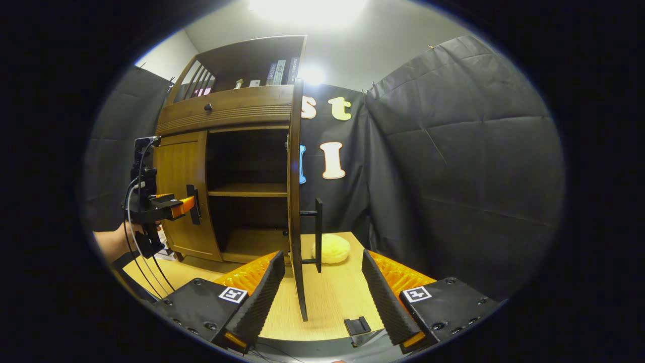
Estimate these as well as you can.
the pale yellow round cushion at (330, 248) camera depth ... 62.8cm
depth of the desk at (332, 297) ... 42.5cm
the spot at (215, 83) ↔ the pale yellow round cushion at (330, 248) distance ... 122.0cm
